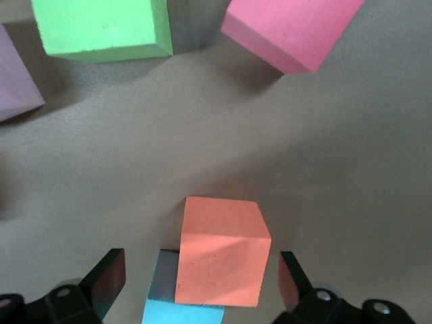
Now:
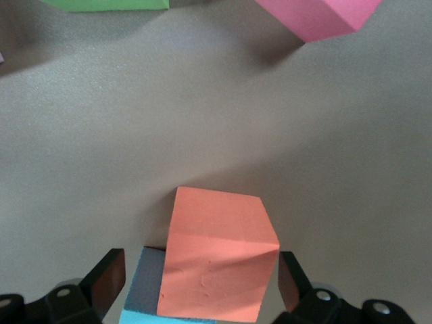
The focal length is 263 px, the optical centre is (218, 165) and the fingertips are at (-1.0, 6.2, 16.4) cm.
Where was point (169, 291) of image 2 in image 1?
[184, 282]
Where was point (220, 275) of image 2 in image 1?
[224, 267]
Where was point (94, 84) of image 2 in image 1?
[115, 117]
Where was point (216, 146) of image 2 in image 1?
[217, 161]
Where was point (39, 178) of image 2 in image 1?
[72, 195]
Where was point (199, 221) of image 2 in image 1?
[206, 223]
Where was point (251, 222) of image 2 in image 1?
[248, 222]
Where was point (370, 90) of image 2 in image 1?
[342, 107]
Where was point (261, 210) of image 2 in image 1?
[257, 212]
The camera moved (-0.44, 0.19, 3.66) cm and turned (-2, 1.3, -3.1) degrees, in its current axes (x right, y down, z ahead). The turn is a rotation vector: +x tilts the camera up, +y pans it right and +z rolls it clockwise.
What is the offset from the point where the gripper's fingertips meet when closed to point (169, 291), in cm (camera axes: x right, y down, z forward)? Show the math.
Match in image 1: (184, 282)
Lens distortion: small
Without the rotation = (184, 282) rotated by (2, -1.3, 3.1) degrees = (172, 269)
Parallax in y = 269 - 291 = -22 px
Pixels from centre = 269 - 165 = 104 px
Depth = (focal length × move down - pixels from centre × move ahead) / parallax = (263 × 0.19 - 104 × 3.66) / (-22) = (49.97 - 380.64) / (-22) = -330.67 / (-22) = 15.0 cm
Right of the camera = (x - centre x) × depth / focal length = (169 - 218) × 15.0 / 263 = -2.8 cm
Down from the camera = (y - centre y) × depth / focal length = (291 - 165) × 15.0 / 263 = 7.2 cm
From the fingertips = (right, down, depth) - fingertips = (-2.8, 7.2, 15.0) - (-1.0, 6.2, 16.4) = (-1.8, 1.0, -1.4) cm
Between the fingers? yes
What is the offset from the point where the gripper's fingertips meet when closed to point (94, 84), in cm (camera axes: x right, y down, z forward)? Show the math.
Match in image 1: (115, 117)
Lens distortion: small
Without the rotation = (115, 117) rotated by (2, -1.3, 3.1) degrees = (110, 101)
Parallax in y = 101 - 84 = 17 px
Pixels from centre = 101 - 165 = -64 px
Depth = (focal length × move down - pixels from centre × move ahead) / parallax = (263 × 0.19 - (-64) × 3.66) / 17 = (49.97 - (-234.24)) / 17 = 284.21 / 17 = 16.7 cm
Right of the camera = (x - centre x) × depth / focal length = (94 - 218) × 16.7 / 263 = -7.9 cm
Down from the camera = (y - centre y) × depth / focal length = (84 - 165) × 16.7 / 263 = -5.1 cm
From the fingertips = (right, down, depth) - fingertips = (-7.9, -5.1, 16.7) - (-1.0, 6.2, 16.4) = (-6.9, -11.3, 0.3) cm
Between the fingers? no
